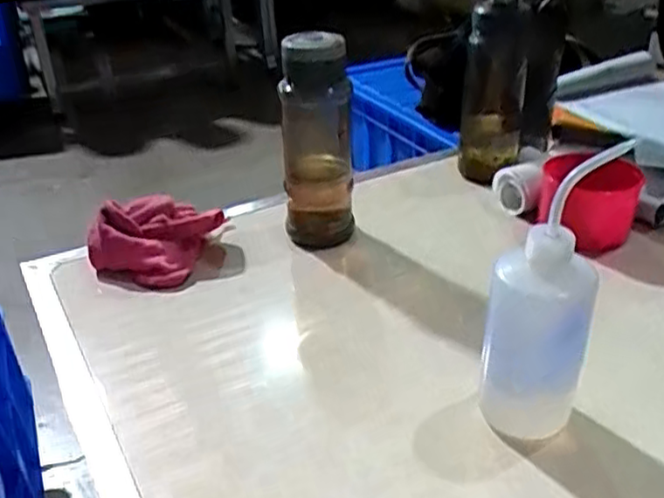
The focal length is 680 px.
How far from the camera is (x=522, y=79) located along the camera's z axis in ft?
2.697

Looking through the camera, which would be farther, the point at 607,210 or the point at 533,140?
the point at 533,140

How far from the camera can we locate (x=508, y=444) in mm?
511

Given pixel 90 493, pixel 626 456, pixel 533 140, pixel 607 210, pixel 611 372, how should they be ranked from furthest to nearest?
pixel 90 493
pixel 533 140
pixel 607 210
pixel 611 372
pixel 626 456

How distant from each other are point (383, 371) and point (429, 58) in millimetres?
909

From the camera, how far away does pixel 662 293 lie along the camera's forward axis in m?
0.650

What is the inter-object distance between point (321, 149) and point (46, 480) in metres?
0.764

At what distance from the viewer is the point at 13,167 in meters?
2.365

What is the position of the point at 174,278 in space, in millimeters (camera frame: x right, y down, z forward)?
(-165, 31, 708)

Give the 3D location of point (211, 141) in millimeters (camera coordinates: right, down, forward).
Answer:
(-473, -424, 2662)

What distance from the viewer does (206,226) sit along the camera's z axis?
768 millimetres

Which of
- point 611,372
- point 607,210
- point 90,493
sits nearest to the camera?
point 611,372

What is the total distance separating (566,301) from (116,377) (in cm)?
50.9

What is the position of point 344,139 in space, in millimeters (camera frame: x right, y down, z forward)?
(14, -120, 741)

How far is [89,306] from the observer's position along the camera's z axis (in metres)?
0.740

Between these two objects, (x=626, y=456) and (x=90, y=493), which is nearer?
(x=626, y=456)

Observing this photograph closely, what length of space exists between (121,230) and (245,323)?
0.169m

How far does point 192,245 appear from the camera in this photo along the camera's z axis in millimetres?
748

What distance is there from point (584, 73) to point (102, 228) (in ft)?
2.254

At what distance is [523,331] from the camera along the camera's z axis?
1.591 ft

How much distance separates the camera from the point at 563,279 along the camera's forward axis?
1.512 ft

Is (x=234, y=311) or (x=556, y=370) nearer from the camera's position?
(x=556, y=370)

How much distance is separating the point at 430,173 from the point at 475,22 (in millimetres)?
205
